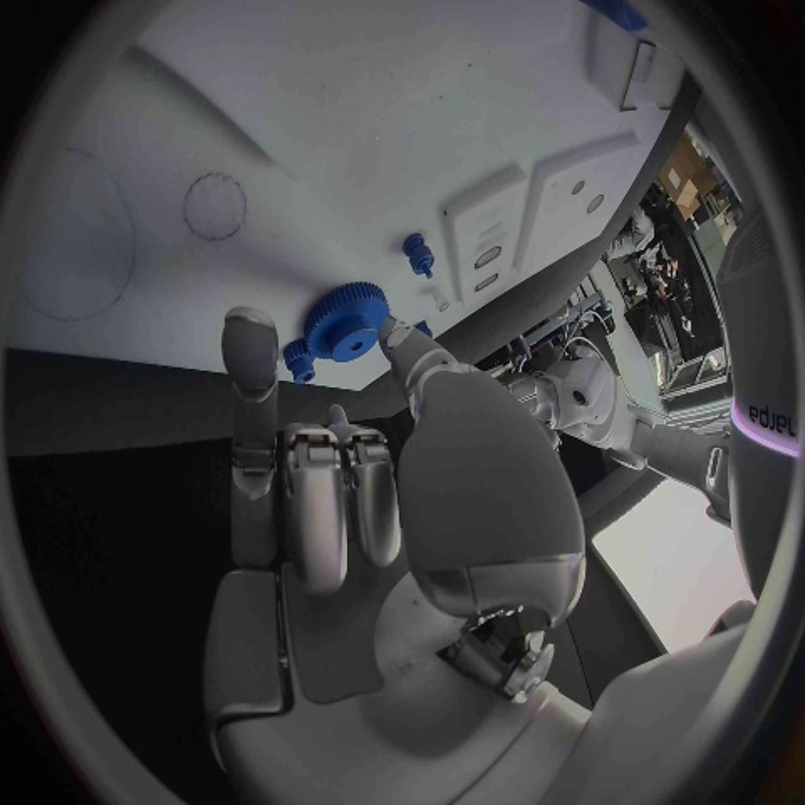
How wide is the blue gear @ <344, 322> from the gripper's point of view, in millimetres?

56 mm

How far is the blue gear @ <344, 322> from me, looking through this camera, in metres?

0.137 m

